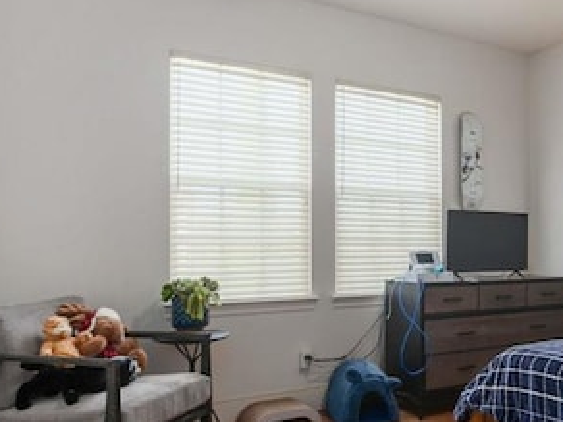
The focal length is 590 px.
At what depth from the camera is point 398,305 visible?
12.4ft

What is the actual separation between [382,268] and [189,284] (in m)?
1.38

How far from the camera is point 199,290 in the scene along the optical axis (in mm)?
3232

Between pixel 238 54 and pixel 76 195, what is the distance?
121cm

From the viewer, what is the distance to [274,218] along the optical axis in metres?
3.76

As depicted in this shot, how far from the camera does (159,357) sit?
11.3ft

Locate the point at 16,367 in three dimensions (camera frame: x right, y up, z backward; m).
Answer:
(-1.10, -0.68, -2.80)

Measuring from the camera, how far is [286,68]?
3.78 m

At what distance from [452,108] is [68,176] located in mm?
2570

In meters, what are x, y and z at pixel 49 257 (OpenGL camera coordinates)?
(-1.12, -0.24, -3.27)

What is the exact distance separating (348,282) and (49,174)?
1823mm

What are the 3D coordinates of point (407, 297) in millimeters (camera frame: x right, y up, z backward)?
(815, -557, -3658)

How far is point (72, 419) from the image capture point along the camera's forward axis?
2455 millimetres

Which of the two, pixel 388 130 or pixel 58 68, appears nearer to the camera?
pixel 58 68

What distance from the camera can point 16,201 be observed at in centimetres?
322

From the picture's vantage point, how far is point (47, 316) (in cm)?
294

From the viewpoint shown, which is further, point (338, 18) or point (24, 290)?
point (338, 18)

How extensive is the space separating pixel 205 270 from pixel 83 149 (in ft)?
2.98

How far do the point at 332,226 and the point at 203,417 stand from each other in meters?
1.47

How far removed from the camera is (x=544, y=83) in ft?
14.3
